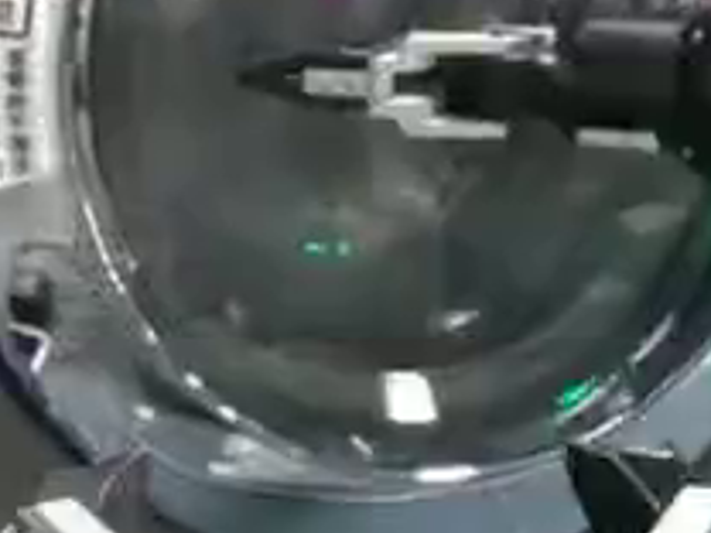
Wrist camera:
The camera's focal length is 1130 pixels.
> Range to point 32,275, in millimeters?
539 millimeters
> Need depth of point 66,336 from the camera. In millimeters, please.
551 millimeters
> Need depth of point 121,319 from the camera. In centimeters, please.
55.9 centimeters
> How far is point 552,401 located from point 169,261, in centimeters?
22.1 centimeters
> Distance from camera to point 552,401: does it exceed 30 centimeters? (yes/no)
Yes
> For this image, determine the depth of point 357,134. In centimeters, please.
60.0 centimeters
